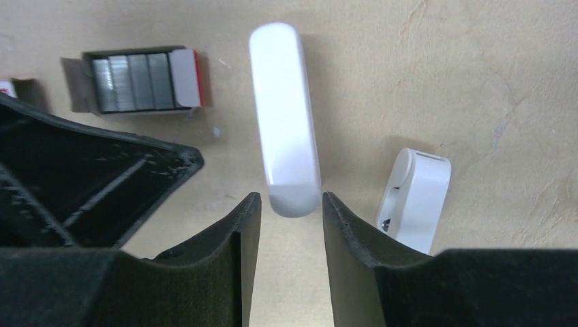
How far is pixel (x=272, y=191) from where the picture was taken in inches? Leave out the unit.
6.2
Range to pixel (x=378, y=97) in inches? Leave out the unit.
7.6
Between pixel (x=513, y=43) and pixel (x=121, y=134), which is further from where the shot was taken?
pixel (x=513, y=43)
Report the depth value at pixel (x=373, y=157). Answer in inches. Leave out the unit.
7.9
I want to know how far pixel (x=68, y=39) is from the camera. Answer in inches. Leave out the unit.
7.7
